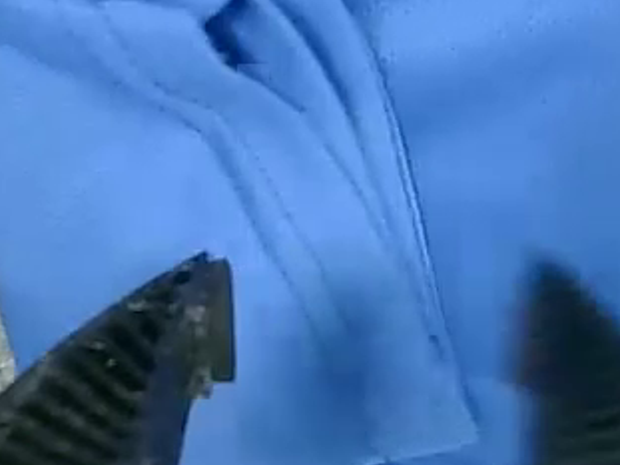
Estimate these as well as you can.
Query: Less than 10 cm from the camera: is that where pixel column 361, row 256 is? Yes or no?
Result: no
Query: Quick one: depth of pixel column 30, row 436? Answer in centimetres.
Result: 9.5 cm
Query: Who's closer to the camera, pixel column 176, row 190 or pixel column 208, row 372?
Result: pixel column 208, row 372
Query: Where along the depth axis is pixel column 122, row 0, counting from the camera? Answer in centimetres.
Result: 14.5 cm
